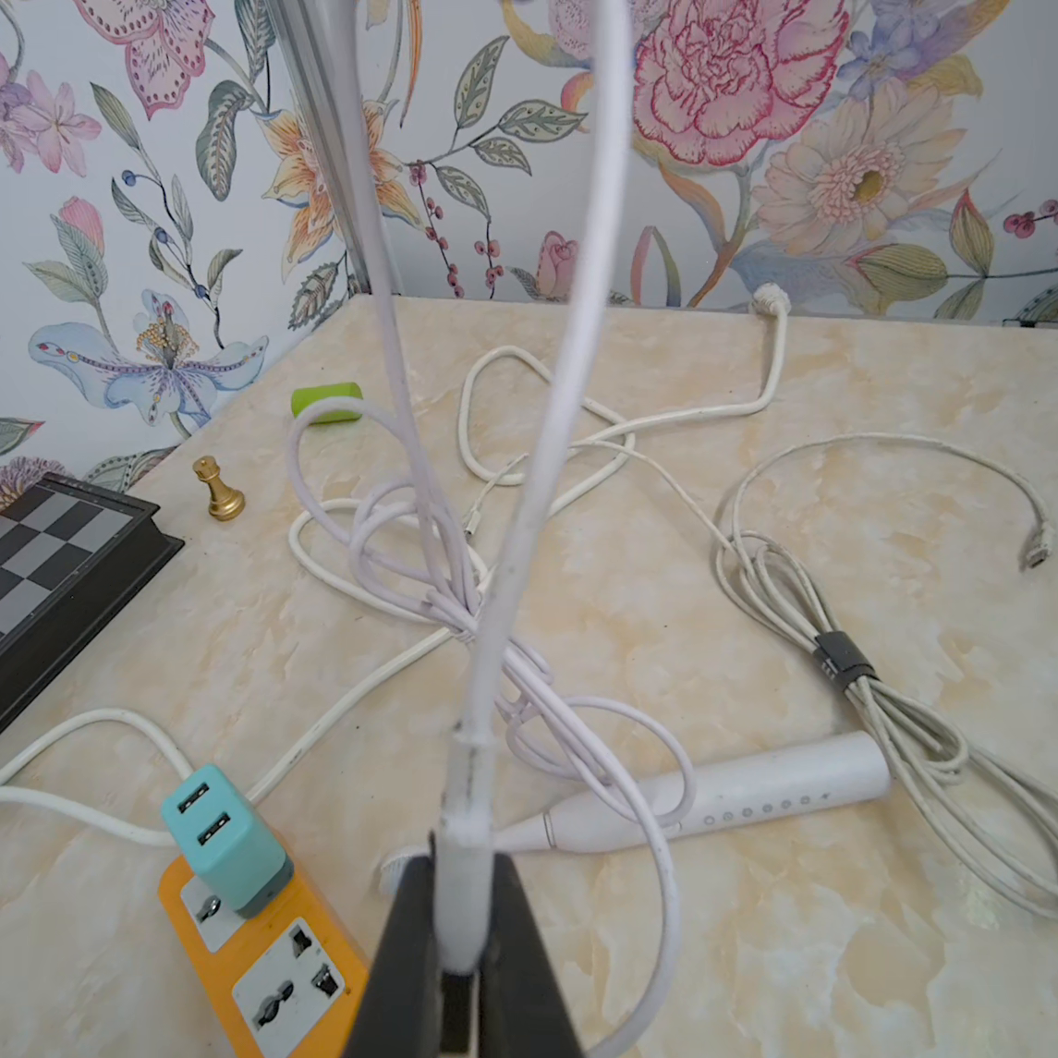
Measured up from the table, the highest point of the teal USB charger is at 7.5 cm.
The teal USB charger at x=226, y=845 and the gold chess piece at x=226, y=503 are 31.2 cm apart.
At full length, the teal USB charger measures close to 5.5 cm.
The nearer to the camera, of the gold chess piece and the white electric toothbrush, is the white electric toothbrush.
